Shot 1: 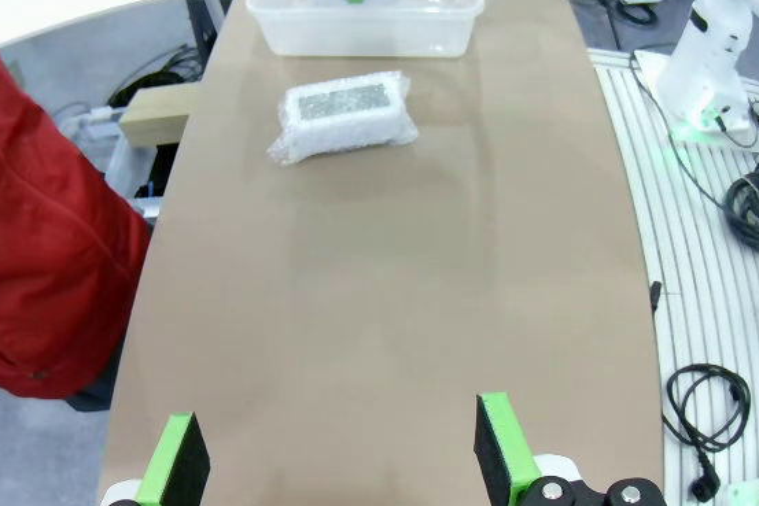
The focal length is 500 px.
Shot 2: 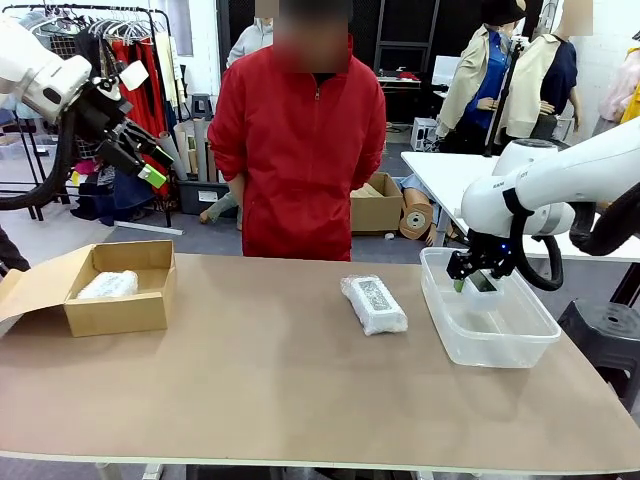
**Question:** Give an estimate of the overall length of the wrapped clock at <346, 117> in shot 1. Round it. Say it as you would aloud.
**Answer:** Fifteen centimetres

